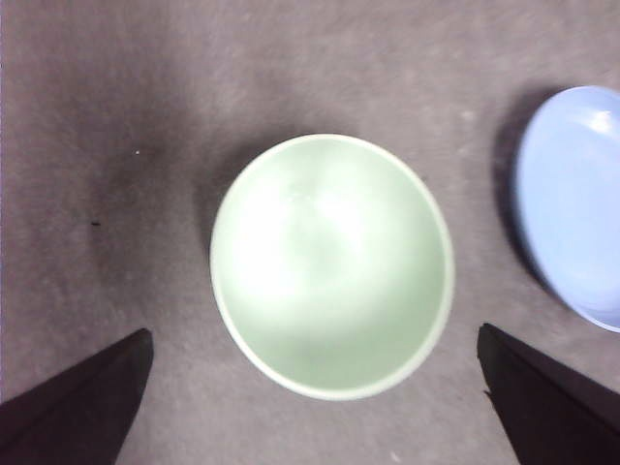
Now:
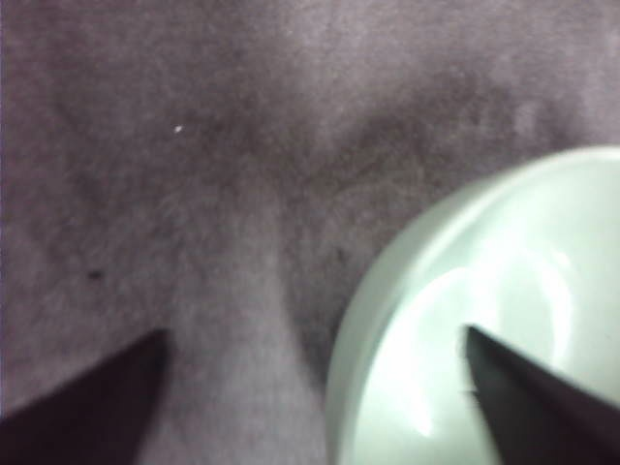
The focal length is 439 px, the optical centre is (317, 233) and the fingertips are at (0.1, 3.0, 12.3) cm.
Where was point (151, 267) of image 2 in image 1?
[126, 219]
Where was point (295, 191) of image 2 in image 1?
[202, 181]
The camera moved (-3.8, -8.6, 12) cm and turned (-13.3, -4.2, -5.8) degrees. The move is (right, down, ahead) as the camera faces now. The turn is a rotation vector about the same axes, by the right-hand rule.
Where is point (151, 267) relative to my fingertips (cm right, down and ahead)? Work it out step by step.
In image 1: (126, 219)
Lens distortion: small
Corrected for the turn = (126, 219) rotated by (13.3, 4.2, 5.8) degrees = (164, 98)
Disparity in y = 98 − 267 = -169 px
Pixels from centre = 98 − 233 = -135 px
Depth = (focal length × move down − pixels from centre × move ahead) / disparity = (439 × (-8.6) − (-135) × 12) / (-169) = (-3775.4 − (-1620)) / (-169) = -2155.4 / (-169) = 12.8 cm
Right of the camera = (x − centre x) × depth / focal length = (151 − 317) × 12.8 / 439 = -4.8 cm
Down from the camera = (y − centre y) × depth / focal length = (267 − 233) × 12.8 / 439 = 1.0 cm
Offset = (right, down, depth) − fingertips = (-4.8, 1.0, 12.8) − (0.1, 3.0, 12.3) = (-4.9, -2.0, 0.5) cm
Between the fingers? maybe
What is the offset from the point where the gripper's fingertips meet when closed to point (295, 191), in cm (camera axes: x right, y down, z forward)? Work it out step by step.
In image 1: (202, 181)
Lens distortion: small
Corrected for the turn = (202, 181) rotated by (13.3, 4.2, 5.8) degrees = (241, 64)
Disparity in y = 64 − 191 = -127 px
Pixels from centre = 64 − 233 = -169 px
Depth = (focal length × move down − pixels from centre × move ahead) / disparity = (439 × (-8.6) − (-169) × 12) / (-127) = (-3775.4 − (-2028)) / (-127) = -1747.4 / (-127) = 13.8 cm
Right of the camera = (x − centre x) × depth / focal length = (295 − 317) × 13.8 / 439 = -0.7 cm
Down from the camera = (y − centre y) × depth / focal length = (191 − 233) × 13.8 / 439 = -1.3 cm
Offset = (right, down, depth) − fingertips = (-0.7, -1.3, 13.8) − (0.1, 3.0, 12.3) = (-0.8, -4.3, 1.5) cm
Between the fingers? no
